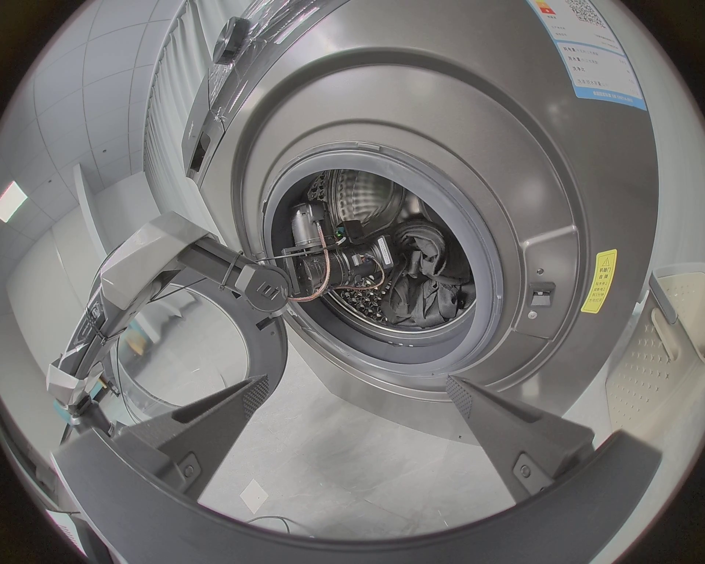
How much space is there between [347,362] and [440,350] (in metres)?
0.189

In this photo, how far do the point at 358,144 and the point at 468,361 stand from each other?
247 mm

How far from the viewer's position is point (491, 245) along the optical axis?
0.384 feet

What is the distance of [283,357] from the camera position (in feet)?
1.227

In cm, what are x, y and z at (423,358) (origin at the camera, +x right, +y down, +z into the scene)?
(10.7, 11.8, 27.1)

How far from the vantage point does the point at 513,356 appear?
0.153 metres

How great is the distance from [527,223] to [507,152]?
0.047 m

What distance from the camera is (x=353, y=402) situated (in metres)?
0.546

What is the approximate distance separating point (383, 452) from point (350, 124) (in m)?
0.647

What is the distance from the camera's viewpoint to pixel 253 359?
0.338m

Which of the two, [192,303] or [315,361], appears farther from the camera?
[315,361]

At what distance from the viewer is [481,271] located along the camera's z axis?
0.132m

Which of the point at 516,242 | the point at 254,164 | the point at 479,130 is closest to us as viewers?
the point at 479,130

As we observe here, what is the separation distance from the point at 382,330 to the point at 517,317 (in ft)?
0.828

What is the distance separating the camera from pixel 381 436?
442mm

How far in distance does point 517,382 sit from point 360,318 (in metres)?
0.288

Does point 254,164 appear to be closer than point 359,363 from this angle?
Yes

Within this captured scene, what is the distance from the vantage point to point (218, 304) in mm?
293

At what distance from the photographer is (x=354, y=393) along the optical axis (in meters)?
0.467

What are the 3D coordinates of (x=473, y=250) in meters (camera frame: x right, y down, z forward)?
(0.089, -0.023, 0.127)

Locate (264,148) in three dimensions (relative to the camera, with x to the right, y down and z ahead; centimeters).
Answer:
(-9.8, -14.6, 17.2)

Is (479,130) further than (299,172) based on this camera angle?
No

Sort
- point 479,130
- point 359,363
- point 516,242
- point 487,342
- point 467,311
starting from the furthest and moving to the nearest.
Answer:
point 359,363
point 467,311
point 487,342
point 516,242
point 479,130
